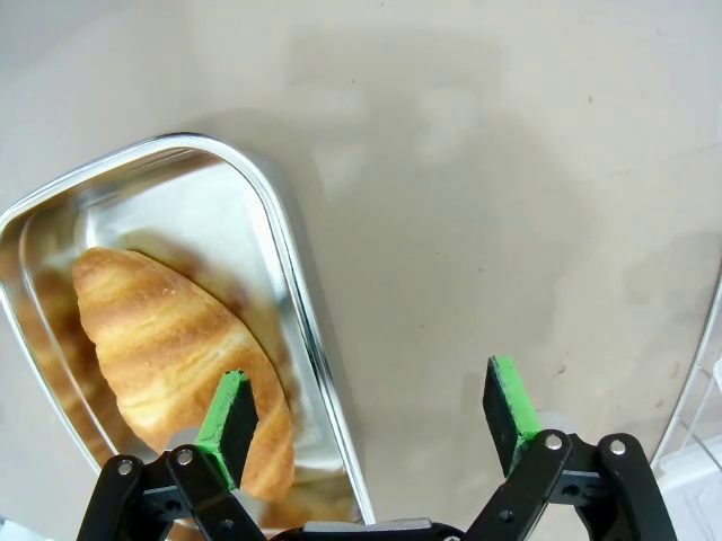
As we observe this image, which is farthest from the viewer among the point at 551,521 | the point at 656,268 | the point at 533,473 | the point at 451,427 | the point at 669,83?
the point at 551,521

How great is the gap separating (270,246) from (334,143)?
4.8 cm

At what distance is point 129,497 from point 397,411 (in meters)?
0.14

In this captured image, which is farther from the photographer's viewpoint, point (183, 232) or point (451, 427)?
point (451, 427)

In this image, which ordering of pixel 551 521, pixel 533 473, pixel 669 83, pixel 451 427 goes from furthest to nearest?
pixel 551 521, pixel 451 427, pixel 669 83, pixel 533 473

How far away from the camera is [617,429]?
0.19m

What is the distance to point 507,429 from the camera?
0.348ft

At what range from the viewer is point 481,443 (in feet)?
0.65

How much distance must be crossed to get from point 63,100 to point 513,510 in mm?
222

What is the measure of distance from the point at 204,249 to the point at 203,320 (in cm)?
3.1

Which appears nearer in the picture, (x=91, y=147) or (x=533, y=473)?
(x=533, y=473)

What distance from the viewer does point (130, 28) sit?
0.13 metres

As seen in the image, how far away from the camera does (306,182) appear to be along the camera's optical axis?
152 millimetres

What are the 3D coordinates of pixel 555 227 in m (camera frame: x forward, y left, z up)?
(0.154, -0.079, 0.021)

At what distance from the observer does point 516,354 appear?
6.95 inches

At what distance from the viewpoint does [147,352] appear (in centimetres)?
14.0

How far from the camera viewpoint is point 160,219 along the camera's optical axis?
0.16 meters

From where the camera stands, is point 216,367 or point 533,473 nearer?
point 533,473

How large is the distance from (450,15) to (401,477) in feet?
0.73

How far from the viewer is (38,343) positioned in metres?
0.13

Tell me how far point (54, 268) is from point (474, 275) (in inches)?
7.14

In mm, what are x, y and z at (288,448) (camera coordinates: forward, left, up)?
(180, 34, -79)

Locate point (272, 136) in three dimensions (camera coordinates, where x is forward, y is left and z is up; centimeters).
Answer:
(14.6, 3.3, 5.4)
